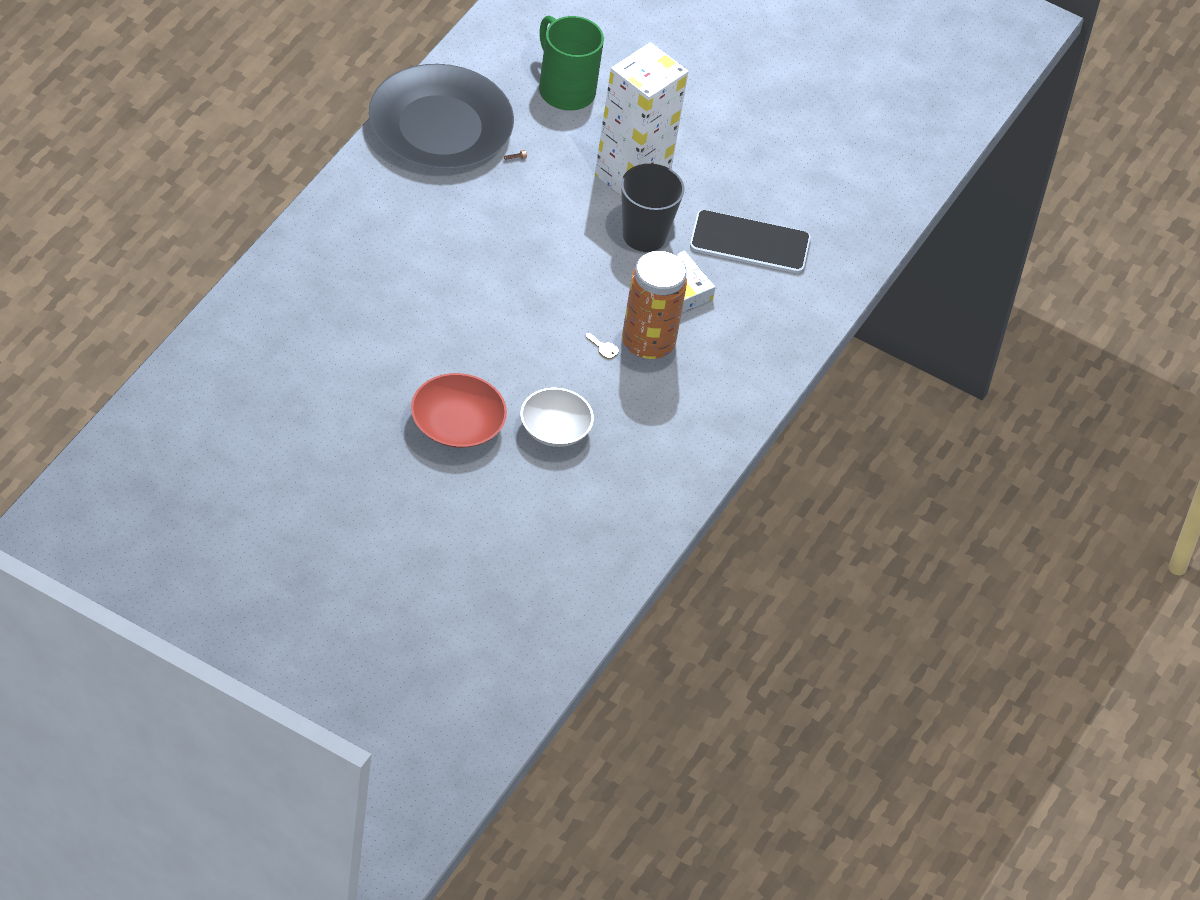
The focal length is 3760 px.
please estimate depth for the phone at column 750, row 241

The phone at column 750, row 241 sits about 4.94 m away.

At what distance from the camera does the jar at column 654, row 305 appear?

Around 4.72 m.

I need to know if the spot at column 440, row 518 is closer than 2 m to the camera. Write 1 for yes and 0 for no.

0

